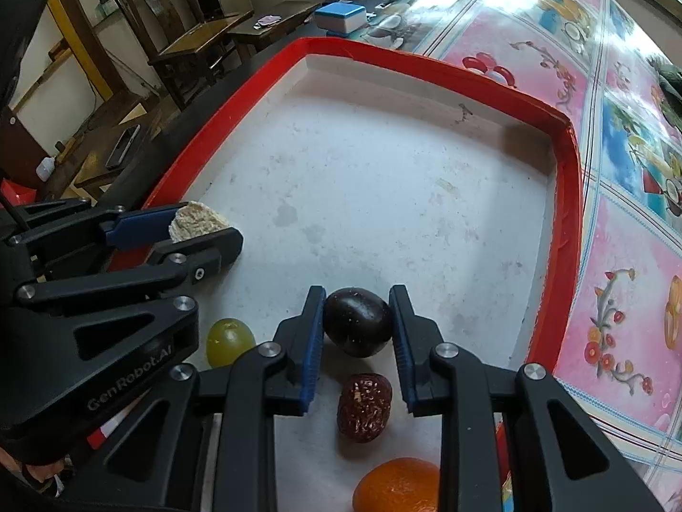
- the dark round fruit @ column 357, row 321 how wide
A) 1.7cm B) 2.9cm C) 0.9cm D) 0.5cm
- B
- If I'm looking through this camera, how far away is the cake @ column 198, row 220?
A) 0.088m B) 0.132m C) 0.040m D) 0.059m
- B
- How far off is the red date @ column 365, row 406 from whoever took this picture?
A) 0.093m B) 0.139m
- A
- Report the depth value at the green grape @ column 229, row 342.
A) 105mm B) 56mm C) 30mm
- A
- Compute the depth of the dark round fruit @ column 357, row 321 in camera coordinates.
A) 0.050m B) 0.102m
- B
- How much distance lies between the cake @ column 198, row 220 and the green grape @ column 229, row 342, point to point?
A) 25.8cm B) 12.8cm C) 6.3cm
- C
